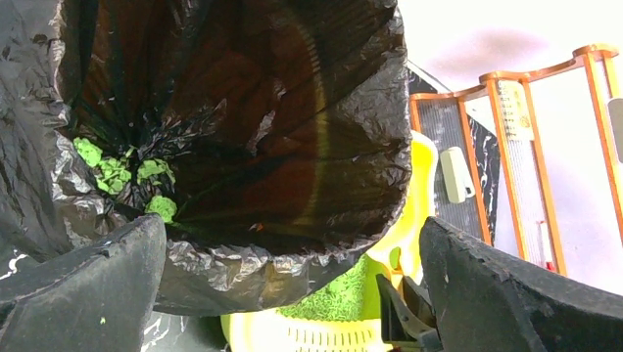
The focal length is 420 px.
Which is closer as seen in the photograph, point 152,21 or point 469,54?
point 152,21

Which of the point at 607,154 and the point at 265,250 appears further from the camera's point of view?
the point at 607,154

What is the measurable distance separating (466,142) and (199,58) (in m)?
0.636

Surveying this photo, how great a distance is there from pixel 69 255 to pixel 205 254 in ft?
0.364

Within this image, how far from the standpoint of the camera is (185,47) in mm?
370

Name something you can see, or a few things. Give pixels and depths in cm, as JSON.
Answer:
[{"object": "black bag", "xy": [233, 78], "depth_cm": 46.5}]

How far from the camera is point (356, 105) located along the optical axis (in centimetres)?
35.2

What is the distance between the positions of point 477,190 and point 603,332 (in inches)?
33.52

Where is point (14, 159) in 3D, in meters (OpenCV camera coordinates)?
(-0.135, -0.007, 0.186)

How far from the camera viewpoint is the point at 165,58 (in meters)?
0.375

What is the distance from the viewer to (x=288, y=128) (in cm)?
41.5

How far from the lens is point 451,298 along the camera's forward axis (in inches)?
4.73

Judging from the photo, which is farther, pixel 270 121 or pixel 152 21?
pixel 270 121

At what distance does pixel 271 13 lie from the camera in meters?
0.375

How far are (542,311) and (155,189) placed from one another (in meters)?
0.451

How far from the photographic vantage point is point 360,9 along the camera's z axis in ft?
1.154

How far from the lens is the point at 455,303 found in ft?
0.383

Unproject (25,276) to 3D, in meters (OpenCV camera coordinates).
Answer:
(-0.060, 0.021, 0.087)
